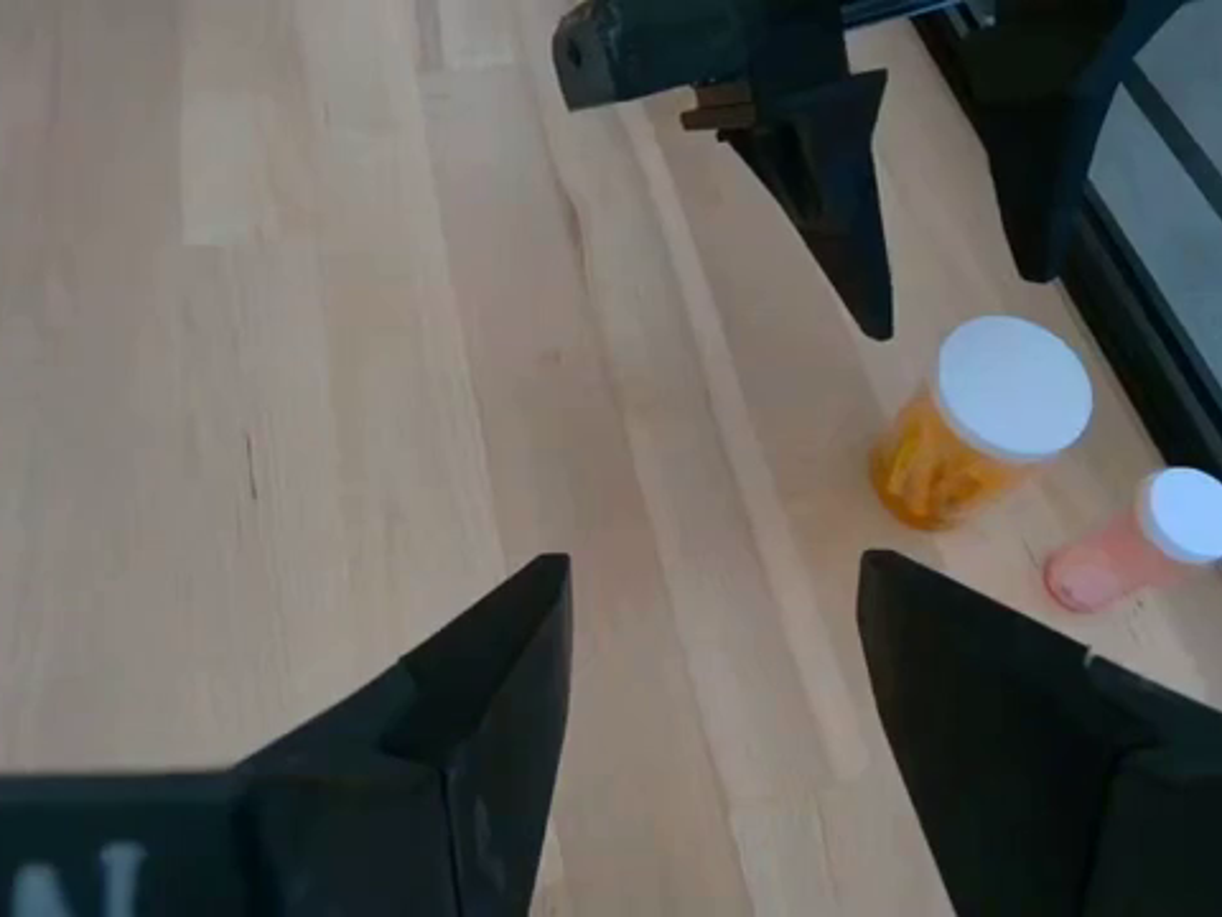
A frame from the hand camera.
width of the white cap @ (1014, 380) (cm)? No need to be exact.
4 cm

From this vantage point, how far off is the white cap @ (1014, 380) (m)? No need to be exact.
0.23 m

